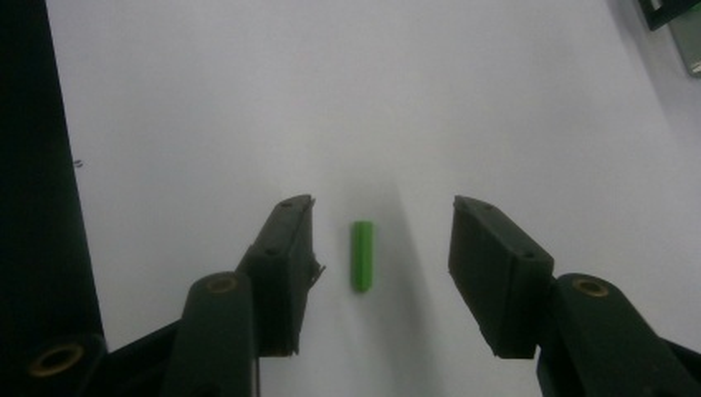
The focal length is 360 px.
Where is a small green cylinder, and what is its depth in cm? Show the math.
Pixel: (361, 253)
Edge pixels: (362, 222), (362, 290)
Size in the image = 290 - 222 = 68 px
Actual size ≈ 2.5 cm
Depth = focal length × actual size / size in the image = 360 × 2.5 / 68 = 13.2 cm
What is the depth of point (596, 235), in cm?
13.8
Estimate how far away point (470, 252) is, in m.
0.09
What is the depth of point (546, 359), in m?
0.07
